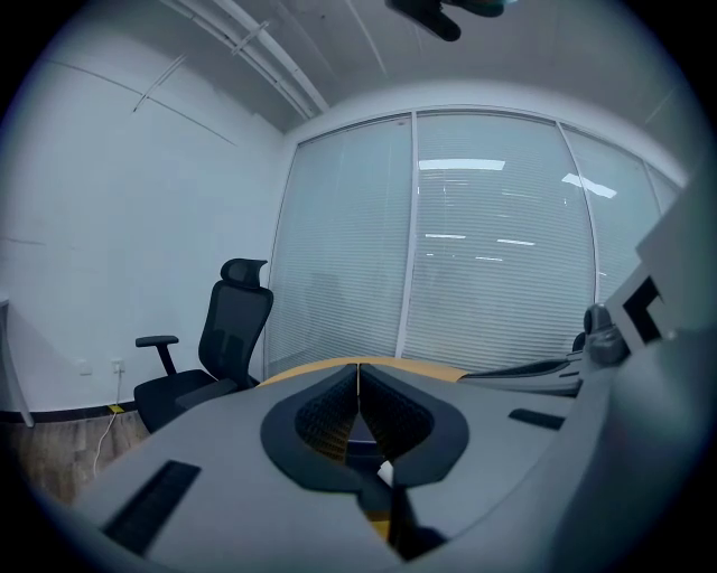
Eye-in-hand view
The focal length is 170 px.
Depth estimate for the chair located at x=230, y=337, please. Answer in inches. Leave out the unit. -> 28.7
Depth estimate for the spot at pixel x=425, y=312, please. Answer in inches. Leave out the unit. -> 31.5
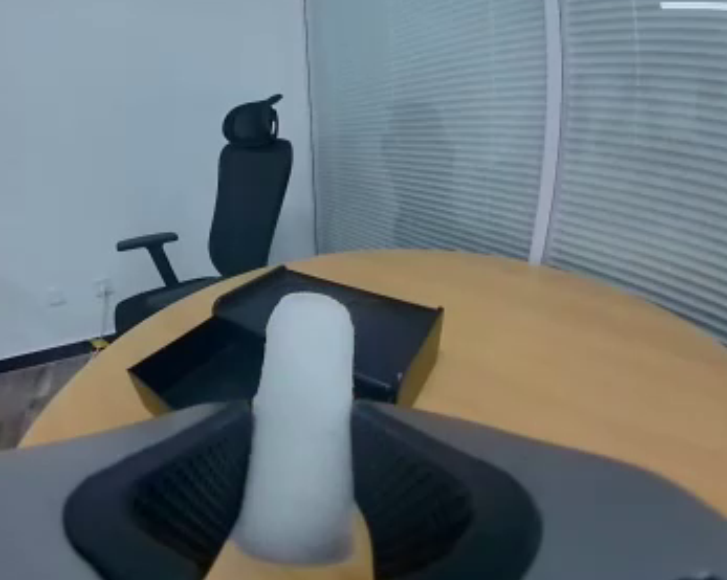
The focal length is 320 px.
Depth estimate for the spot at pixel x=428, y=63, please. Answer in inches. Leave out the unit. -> 30.2
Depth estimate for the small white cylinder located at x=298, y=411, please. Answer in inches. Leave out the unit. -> 4.1
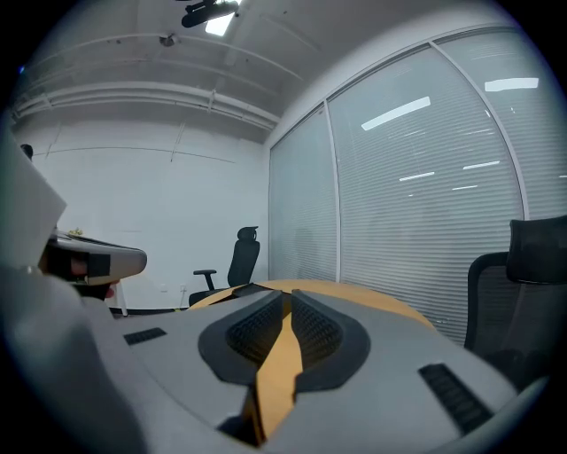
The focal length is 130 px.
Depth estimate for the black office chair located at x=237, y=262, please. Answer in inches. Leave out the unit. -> 52.3
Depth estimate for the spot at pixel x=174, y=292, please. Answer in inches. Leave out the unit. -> 50.5
